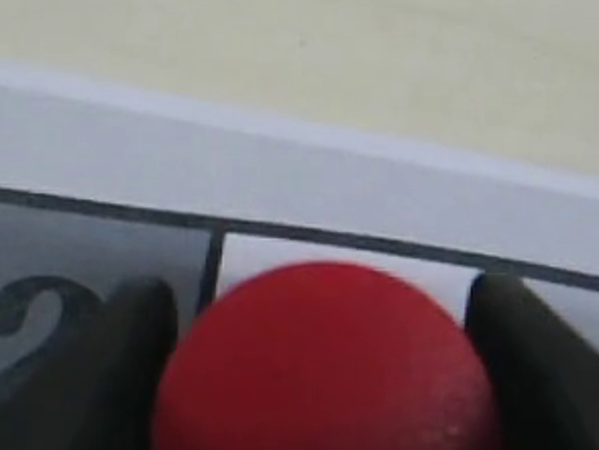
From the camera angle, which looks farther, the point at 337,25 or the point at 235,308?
the point at 337,25

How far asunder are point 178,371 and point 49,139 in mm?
66

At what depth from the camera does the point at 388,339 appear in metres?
0.101

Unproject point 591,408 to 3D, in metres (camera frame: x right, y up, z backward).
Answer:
(0.025, -0.015, -0.088)

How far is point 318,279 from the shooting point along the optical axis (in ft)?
0.341

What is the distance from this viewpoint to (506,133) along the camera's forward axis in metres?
0.158

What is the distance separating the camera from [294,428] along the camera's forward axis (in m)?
0.098

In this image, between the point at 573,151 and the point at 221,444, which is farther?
the point at 573,151

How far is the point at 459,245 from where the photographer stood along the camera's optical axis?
0.509 ft

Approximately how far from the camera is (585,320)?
6.07 inches

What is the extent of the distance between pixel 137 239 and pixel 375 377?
0.064 metres

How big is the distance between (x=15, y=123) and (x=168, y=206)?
0.027 meters

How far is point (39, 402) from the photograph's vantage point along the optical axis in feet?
0.287

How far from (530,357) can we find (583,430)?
1.4cm

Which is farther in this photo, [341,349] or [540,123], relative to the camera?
[540,123]

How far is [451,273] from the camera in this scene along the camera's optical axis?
15.5 centimetres

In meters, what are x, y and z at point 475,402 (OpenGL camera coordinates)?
(0.017, -0.017, -0.100)

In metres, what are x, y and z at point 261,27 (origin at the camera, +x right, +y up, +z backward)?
(-0.006, 0.032, -0.159)

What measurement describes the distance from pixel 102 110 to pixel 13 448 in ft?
0.276

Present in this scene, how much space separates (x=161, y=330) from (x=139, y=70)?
0.062 m

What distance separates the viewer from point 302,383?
9.9cm
